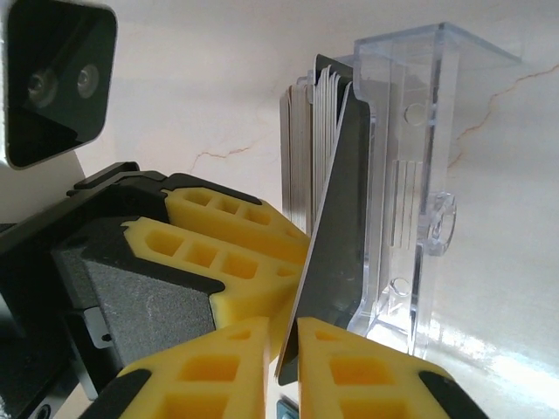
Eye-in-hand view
1. how far away is the spot at pixel 483,144 from the camera in this shot
Roughly is fine.
16 cm
2. how far between the spot at pixel 17,188 and the spot at pixel 493,268
Roughly is fine.
20 cm
3. At what distance from the camera does the spot at pixel 62,202 appear? Roughly is fine.
11 cm
4. Would you say the spot at pixel 493,268 is behind the spot at pixel 17,188, depth-wise, from the camera's view? Write 1 for yes and 0 for no.
1
5. Can you estimate how far the spot at pixel 189,235 is from the spot at pixel 24,221? Roughly is fine.
5 cm
6. Tell me the distance from the viewpoint to the spot at pixel 189,235. Roughly is fine.
10 cm
